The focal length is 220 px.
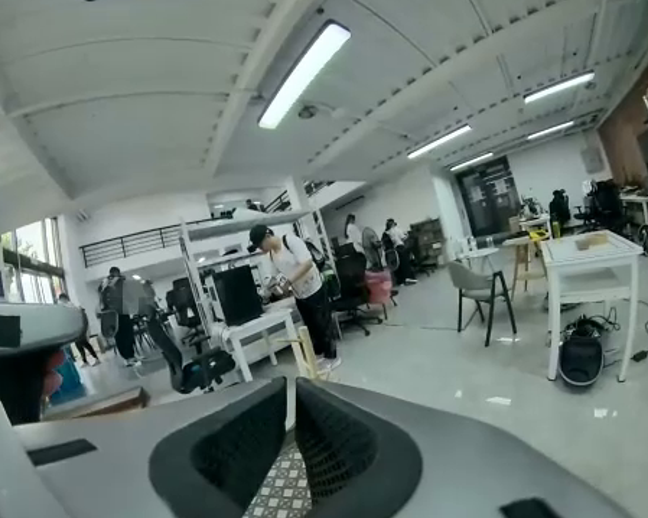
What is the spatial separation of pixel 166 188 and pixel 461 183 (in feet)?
20.278

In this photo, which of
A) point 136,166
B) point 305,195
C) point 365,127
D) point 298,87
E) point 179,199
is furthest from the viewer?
point 179,199

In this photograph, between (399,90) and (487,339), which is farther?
(399,90)

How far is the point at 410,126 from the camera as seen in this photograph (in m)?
3.379

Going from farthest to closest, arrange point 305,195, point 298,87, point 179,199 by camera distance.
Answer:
point 179,199, point 305,195, point 298,87

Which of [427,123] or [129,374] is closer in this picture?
[129,374]

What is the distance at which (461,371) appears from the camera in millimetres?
1468

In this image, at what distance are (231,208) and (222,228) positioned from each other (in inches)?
266.96

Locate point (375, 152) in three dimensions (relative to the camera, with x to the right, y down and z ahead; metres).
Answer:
(1.052, -2.107, 4.119)

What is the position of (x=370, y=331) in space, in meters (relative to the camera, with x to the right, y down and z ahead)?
(0.603, 0.915, 2.697)

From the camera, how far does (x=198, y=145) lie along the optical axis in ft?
7.474

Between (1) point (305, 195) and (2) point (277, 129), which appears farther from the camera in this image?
(1) point (305, 195)

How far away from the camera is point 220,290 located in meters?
1.605

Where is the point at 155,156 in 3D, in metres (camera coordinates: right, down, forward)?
(-2.009, -1.302, 2.076)

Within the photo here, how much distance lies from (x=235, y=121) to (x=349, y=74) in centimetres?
129.1

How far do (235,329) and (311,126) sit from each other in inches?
106.91

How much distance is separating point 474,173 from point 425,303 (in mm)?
3817

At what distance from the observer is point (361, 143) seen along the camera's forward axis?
3.590m

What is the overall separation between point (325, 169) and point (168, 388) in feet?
14.791

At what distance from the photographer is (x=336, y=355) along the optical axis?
212.7 centimetres

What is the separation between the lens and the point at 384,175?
4964 mm

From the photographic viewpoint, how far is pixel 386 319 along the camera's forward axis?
2919 mm

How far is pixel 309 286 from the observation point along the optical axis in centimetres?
201.0
